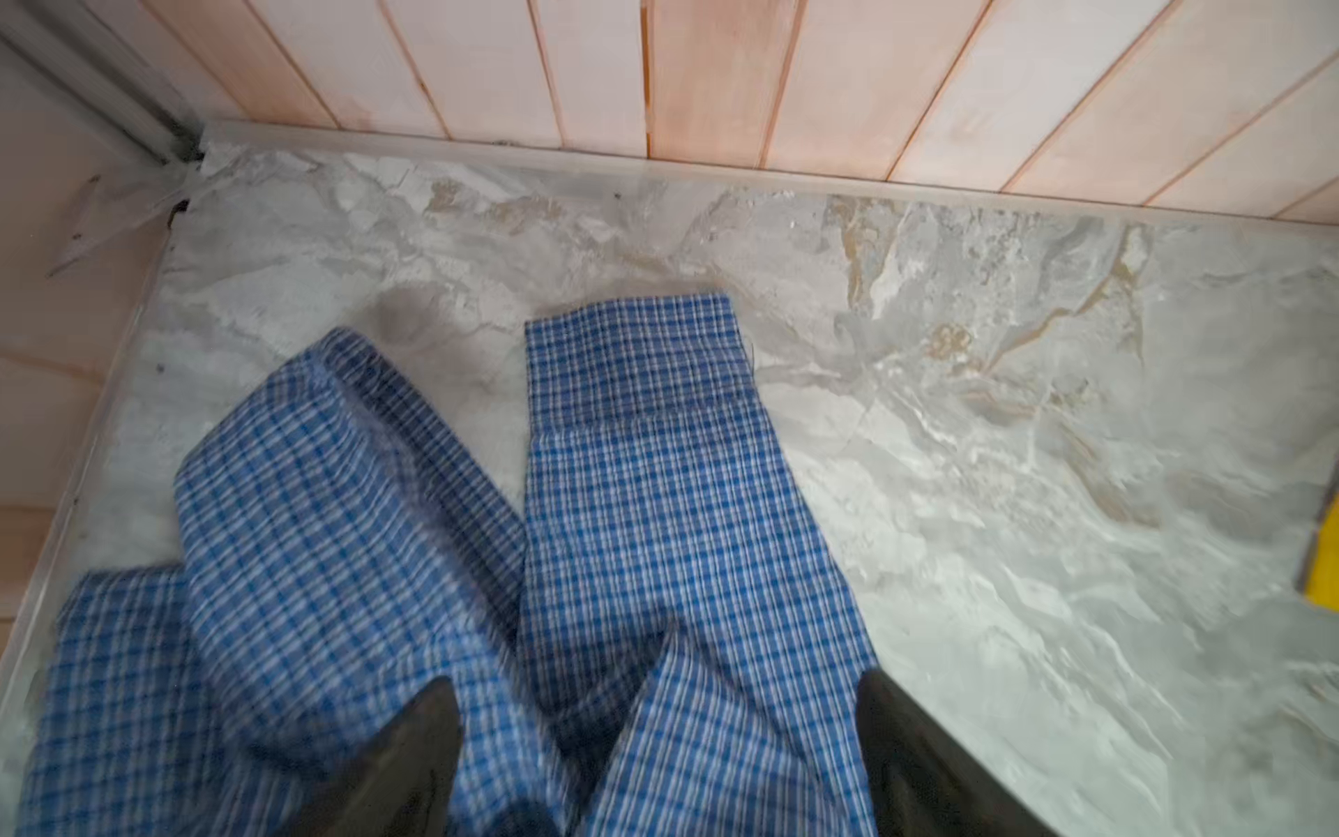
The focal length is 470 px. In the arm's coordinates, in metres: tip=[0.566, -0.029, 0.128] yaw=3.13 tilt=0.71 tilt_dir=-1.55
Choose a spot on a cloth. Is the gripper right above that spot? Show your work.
Cloth: at (639, 629)
Where the gripper would land: (660, 623)
Offset right in the picture ≈ -0.009 m
Offset up in the picture ≈ -0.002 m
Picture right, in the arm's axes = (cos(yaw), sin(yaw)) = (cos(3.13), sin(3.13)) = (-1.000, 0.012)
Picture up, in the arm's axes = (-sin(yaw), cos(yaw)) = (-0.012, -1.000)
Move = offset right · picture right + offset up · picture up = -0.009 · (-1.000, 0.012) + (-0.002) · (-0.012, -1.000) = (0.009, 0.002) m
New position = tip + move = (0.566, -0.029) + (0.009, 0.002) = (0.575, -0.027) m
Length of the move = √(0.009² + 0.002²) = 0.009 m
Lined up (within 0.02 m)? 0.009 < 0.02, so yes
